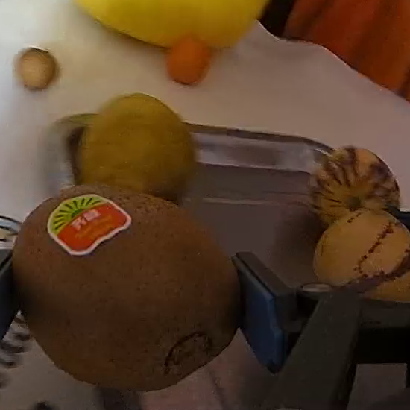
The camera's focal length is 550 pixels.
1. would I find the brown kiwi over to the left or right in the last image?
Left.
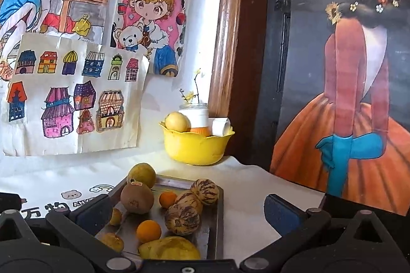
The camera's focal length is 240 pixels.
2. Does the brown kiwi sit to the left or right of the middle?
Left.
